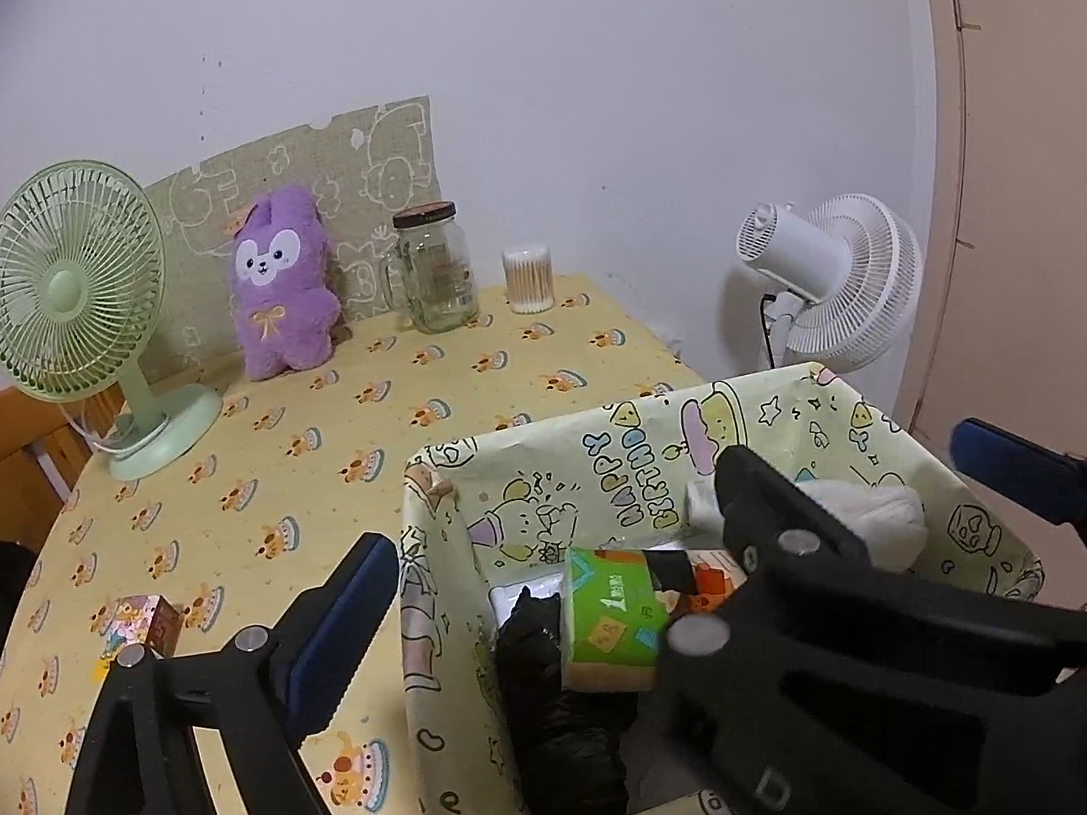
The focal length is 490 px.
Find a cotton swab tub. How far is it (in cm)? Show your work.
Location: (529, 279)
Endpoints: (506, 283), (554, 276)
Span in the image = √((554 - 506)² + (283 - 276)²) = 49 px
Real span ≈ 5.7 cm
Distance = focal length · real span / span in the image = 490 · 5.7 / 49 = 57.0 cm
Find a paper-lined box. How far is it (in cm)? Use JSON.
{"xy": [653, 451], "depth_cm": 20.9}
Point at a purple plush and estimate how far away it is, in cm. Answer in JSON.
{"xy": [283, 287], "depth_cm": 45.9}
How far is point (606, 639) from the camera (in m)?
0.15
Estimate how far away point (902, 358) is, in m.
1.07
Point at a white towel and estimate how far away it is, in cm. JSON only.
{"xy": [866, 507], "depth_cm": 14.8}
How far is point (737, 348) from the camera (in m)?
0.88
